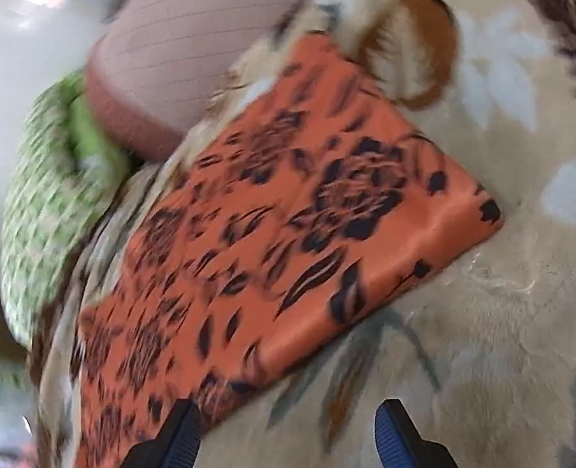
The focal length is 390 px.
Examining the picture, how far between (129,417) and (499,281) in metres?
0.307

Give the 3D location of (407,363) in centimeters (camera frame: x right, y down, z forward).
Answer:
(5.7, 5.9, 17.0)

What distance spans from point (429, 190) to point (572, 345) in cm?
9.0

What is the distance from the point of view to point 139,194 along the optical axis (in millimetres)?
602

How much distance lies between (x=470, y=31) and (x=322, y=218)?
17.5 cm

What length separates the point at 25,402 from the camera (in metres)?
0.937

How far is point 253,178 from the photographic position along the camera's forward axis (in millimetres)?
304

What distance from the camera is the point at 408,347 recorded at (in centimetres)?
17.4

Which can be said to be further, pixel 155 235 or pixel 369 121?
pixel 155 235

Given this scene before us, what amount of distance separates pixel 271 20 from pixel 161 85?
0.192 m

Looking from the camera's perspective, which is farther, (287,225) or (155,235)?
(155,235)

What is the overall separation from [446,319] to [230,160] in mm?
259

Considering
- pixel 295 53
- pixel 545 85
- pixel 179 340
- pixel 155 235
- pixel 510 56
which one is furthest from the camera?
pixel 155 235

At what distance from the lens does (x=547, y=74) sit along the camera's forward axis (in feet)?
0.560

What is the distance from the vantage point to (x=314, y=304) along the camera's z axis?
187 mm

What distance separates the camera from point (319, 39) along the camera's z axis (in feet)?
1.019

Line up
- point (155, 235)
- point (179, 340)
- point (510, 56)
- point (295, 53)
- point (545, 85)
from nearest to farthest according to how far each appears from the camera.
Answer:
point (545, 85)
point (510, 56)
point (179, 340)
point (295, 53)
point (155, 235)

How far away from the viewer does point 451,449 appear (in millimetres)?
133

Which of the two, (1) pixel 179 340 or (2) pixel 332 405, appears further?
(1) pixel 179 340

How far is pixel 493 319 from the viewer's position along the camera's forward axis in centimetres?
14.7

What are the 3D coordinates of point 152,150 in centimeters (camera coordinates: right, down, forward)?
(-22.6, -14.7, 62.8)

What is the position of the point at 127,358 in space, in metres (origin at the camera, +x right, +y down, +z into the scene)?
(-0.164, 0.122, 0.358)

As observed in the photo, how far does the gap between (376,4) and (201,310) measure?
31.2 cm
